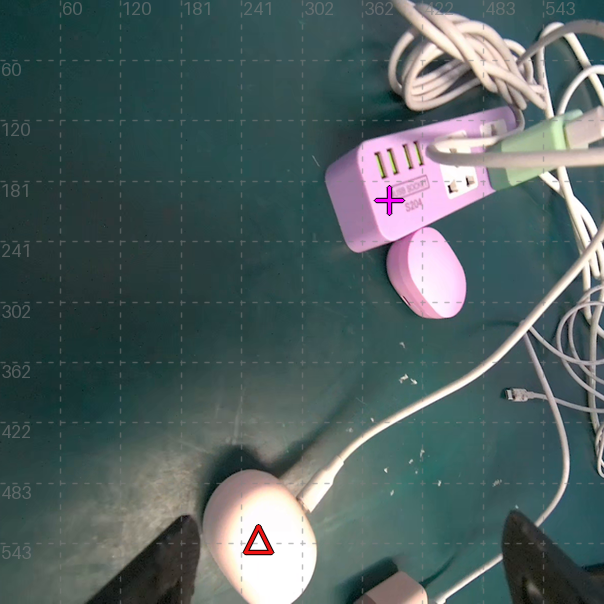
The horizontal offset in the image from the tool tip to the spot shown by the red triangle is 3.8 cm left.
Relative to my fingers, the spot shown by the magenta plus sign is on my right.
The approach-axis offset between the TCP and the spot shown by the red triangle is 2.9 cm.
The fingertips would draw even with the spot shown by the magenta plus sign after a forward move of 12.5 cm.
